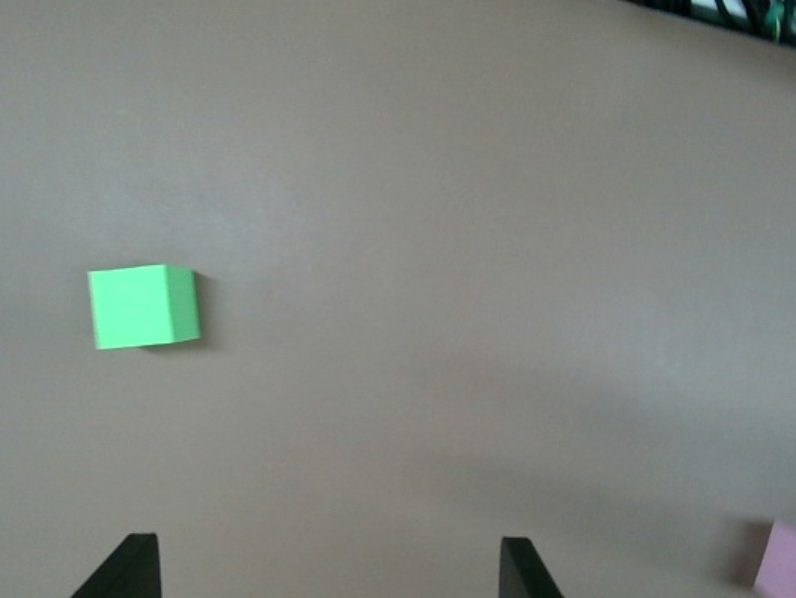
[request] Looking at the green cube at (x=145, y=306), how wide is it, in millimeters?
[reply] 84 mm
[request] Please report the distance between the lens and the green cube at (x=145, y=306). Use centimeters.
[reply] 44.5 cm
